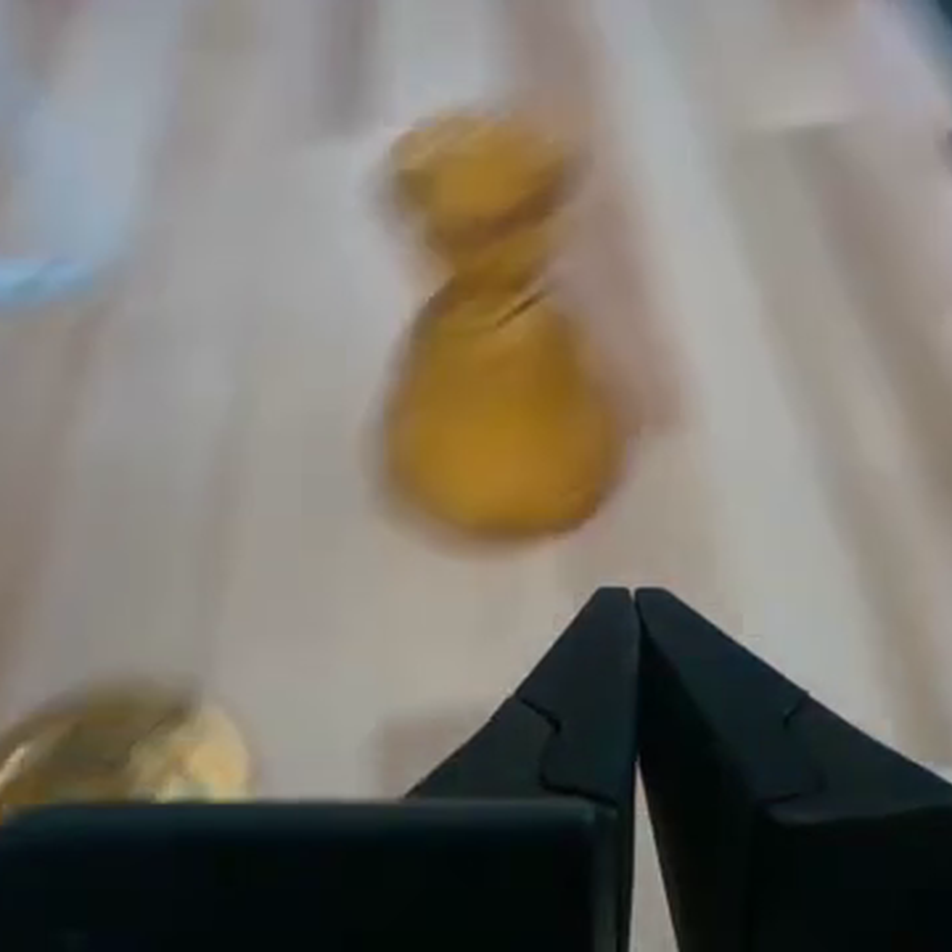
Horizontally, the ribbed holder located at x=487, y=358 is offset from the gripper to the left.
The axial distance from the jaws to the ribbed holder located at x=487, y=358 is 111 mm.
